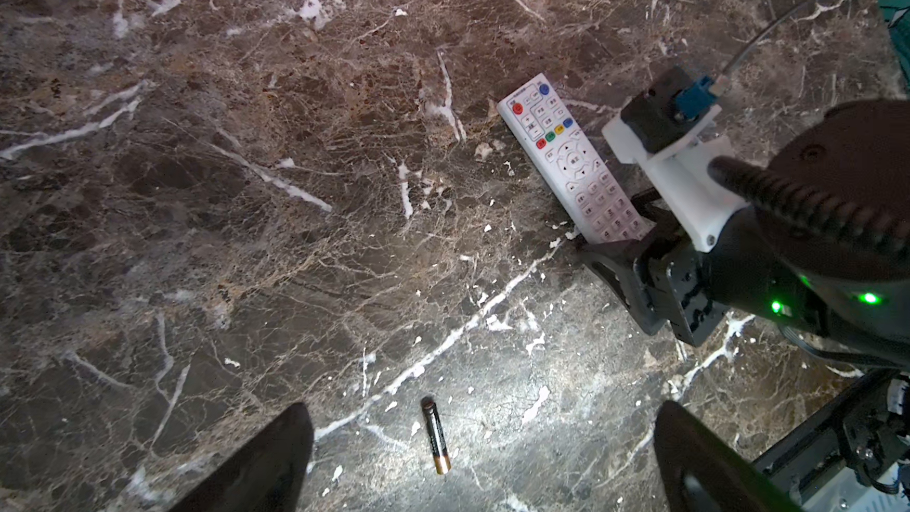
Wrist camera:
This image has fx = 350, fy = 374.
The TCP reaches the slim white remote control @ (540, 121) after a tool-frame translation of 5.3 cm to the right, 2.7 cm up and 22.8 cm forward.
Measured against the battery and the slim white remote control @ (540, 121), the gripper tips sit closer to the battery.
